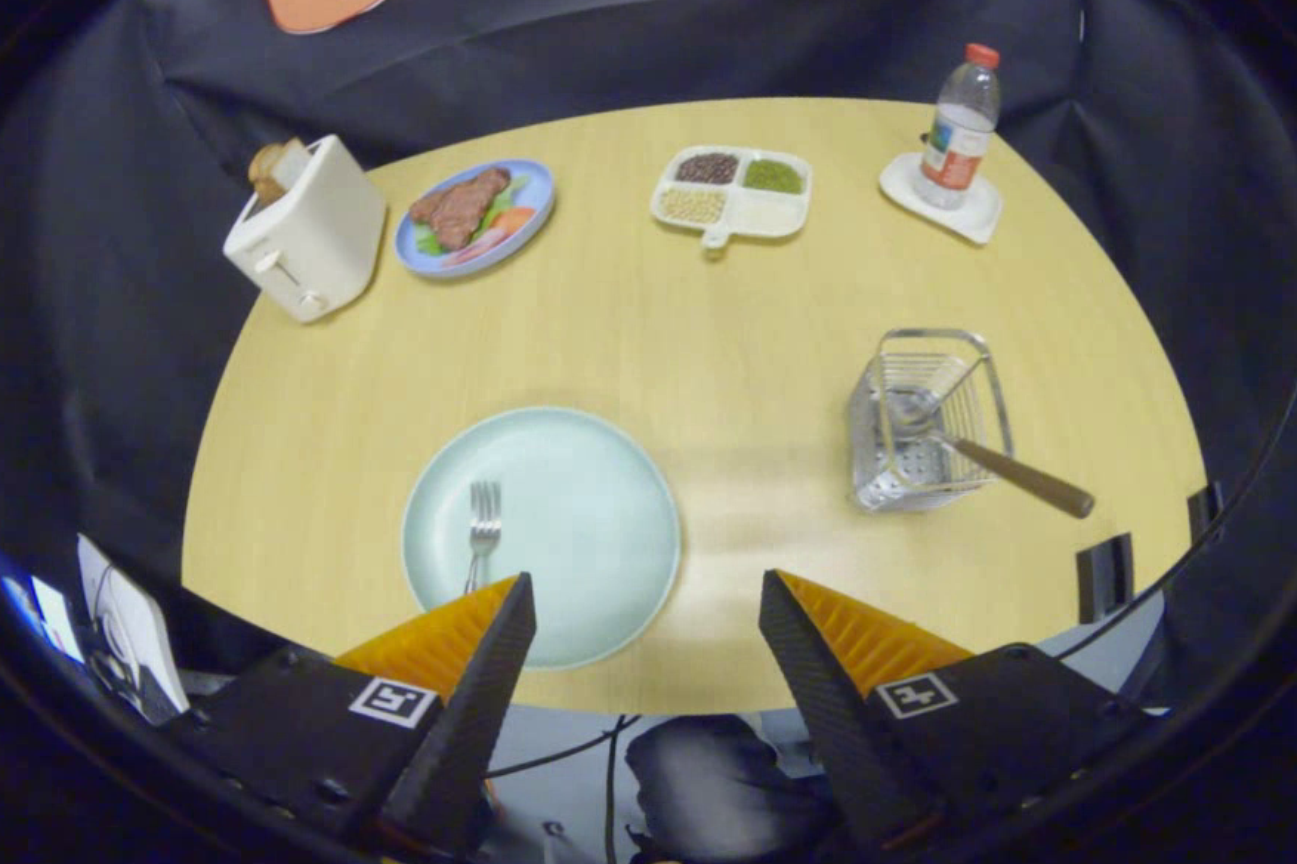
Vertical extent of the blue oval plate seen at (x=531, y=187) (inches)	1.2
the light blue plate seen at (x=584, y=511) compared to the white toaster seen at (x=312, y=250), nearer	light blue plate
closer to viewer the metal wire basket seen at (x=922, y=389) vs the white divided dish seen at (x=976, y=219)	metal wire basket
